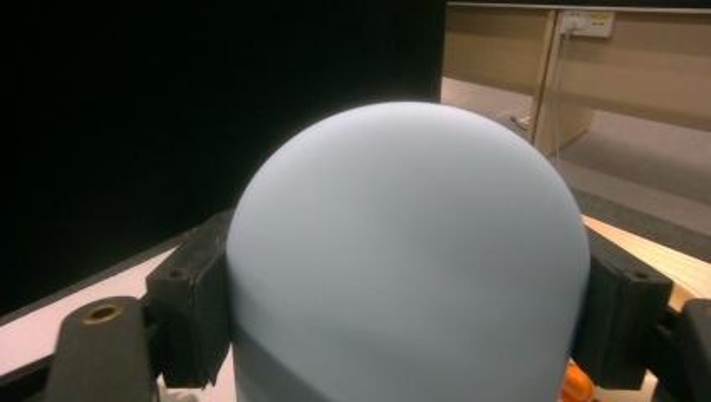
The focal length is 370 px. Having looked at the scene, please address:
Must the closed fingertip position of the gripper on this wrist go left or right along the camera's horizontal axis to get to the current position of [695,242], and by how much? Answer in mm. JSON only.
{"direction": "right", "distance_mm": 1240}

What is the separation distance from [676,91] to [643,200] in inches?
18.43

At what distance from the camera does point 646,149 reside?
1.864 m

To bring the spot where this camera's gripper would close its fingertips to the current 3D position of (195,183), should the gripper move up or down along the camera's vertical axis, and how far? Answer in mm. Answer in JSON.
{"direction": "up", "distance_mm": 49}

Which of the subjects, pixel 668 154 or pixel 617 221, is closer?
pixel 617 221

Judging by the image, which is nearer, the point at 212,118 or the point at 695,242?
the point at 212,118

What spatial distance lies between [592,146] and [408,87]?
120.0cm

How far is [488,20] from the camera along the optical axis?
5.350 ft

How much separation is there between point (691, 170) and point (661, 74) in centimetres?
67.9

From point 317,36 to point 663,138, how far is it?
6.345 ft

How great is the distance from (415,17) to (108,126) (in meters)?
0.998

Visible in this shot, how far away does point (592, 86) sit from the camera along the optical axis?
146.9 cm

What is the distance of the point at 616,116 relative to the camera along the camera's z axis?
85.77 inches

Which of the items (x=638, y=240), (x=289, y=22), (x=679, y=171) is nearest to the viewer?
(x=638, y=240)

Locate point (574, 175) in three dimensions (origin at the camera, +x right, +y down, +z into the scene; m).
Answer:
(1.054, -0.124, 1.742)

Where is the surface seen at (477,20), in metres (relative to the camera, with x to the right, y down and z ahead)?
(0.561, -0.827, 1.666)

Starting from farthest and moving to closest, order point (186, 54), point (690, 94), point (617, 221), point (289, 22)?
point (617, 221) → point (690, 94) → point (289, 22) → point (186, 54)

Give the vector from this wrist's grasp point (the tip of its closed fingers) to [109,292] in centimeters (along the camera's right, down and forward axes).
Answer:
(-26.7, 9.0, 26.8)

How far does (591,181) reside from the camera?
66.15 inches

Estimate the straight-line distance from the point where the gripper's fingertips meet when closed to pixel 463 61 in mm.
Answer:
1908

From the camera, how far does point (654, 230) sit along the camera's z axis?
1.394m

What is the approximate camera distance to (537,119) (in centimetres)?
167.5

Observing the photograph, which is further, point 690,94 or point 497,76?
point 497,76

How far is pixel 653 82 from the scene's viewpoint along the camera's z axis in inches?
52.43

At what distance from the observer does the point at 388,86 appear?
1.410 meters

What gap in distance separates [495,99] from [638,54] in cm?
124.0

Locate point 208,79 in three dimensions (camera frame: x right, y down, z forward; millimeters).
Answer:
(-381, -316, 946)
